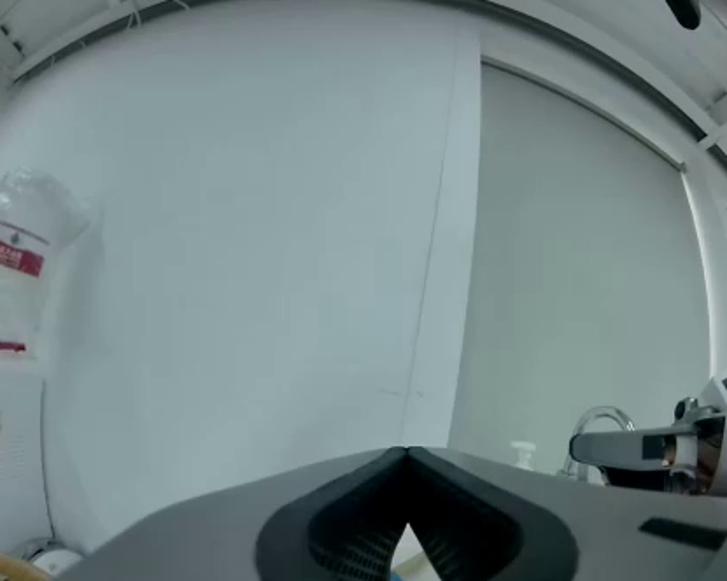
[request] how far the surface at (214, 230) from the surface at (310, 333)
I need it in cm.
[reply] approximately 33.6 cm
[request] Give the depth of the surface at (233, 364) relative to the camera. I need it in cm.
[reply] approximately 49.7 cm
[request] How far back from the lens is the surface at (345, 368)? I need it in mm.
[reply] approximately 490 mm
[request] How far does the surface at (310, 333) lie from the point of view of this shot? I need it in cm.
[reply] approximately 51.1 cm
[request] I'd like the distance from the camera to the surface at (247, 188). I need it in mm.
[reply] approximately 612 mm
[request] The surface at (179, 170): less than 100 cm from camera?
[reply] yes
